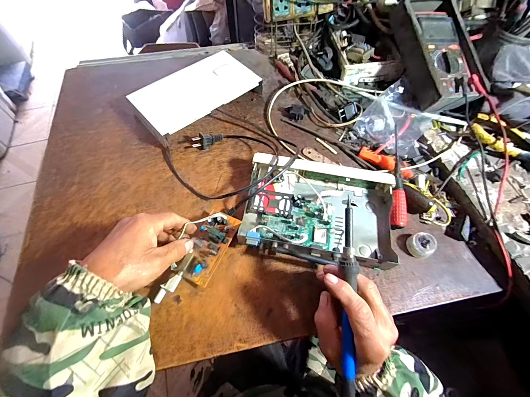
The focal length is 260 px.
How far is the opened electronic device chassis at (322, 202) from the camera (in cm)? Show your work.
Edges: (238, 230), (398, 256)
Actual size ≈ 24.0 cm
Size in the image = √((398 - 238)² + (256 - 230)²) = 162 px
Depth = focal length · actual size / size in the image = 260 · 24.0 / 162 = 38.5 cm
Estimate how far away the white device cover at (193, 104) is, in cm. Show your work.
Edges: (142, 124), (239, 61)
Actual size ≈ 22.1 cm
Size in the image = √((239 - 142)² + (124 - 61)²) = 116 px
Depth = focal length · actual size / size in the image = 260 · 22.1 / 116 = 49.5 cm
